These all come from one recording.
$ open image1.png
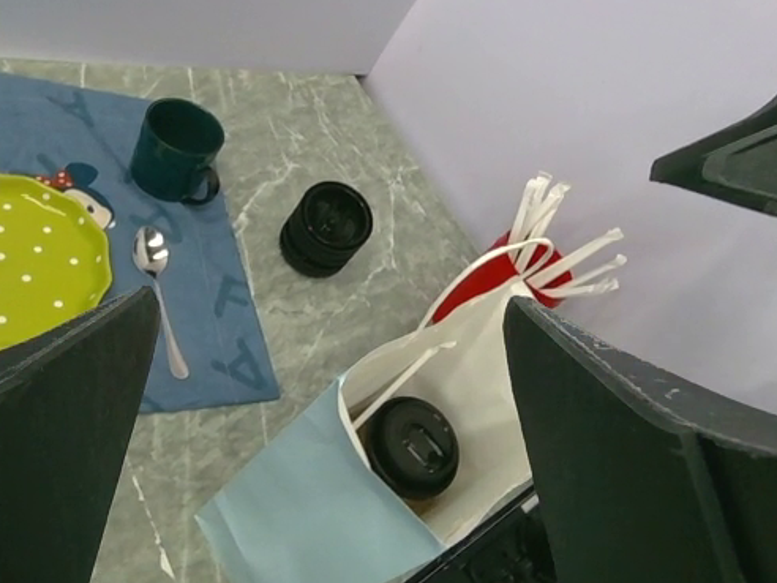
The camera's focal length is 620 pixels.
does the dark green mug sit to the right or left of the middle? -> Left
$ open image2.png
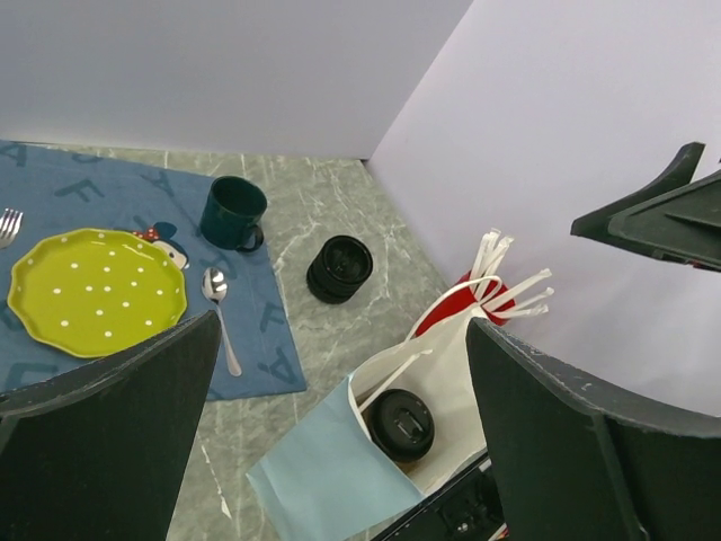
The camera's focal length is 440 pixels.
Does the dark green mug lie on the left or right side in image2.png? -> Left
